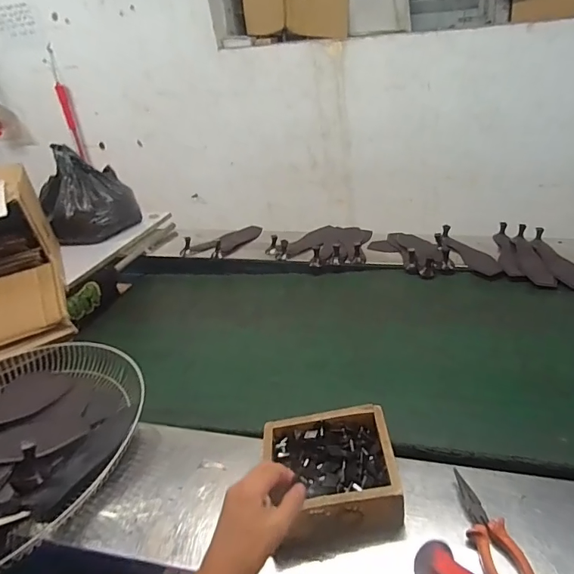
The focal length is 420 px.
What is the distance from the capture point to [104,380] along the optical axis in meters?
0.895

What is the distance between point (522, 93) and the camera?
5.055 feet

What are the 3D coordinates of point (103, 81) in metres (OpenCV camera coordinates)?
(-0.902, -1.041, 2.173)

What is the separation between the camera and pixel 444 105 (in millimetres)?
1698

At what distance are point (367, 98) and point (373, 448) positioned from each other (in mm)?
1596

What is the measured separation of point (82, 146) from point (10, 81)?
45.5 cm

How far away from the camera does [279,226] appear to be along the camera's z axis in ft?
7.206

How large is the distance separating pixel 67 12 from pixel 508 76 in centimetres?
201.0

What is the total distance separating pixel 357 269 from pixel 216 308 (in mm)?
397

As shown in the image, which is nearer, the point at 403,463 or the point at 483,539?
the point at 483,539

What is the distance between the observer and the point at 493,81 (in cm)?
156.0

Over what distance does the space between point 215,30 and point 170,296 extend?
4.309 feet

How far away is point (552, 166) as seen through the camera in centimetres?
160.3

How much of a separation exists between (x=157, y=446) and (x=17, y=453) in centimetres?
19.6

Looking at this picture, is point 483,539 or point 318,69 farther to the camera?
point 318,69

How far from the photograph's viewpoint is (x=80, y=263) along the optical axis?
1394 millimetres

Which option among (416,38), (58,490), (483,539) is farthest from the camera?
(416,38)

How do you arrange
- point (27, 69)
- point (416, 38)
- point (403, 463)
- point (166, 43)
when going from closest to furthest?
point (403, 463), point (416, 38), point (166, 43), point (27, 69)

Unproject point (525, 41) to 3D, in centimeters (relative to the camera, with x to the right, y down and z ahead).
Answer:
(91.0, -93.6, 142.6)

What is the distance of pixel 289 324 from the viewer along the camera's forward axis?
40.08 inches

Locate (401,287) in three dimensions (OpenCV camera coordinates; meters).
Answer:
(0.301, -0.001, 1.071)

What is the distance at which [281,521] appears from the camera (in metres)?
0.450

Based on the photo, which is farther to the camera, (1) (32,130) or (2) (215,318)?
(1) (32,130)
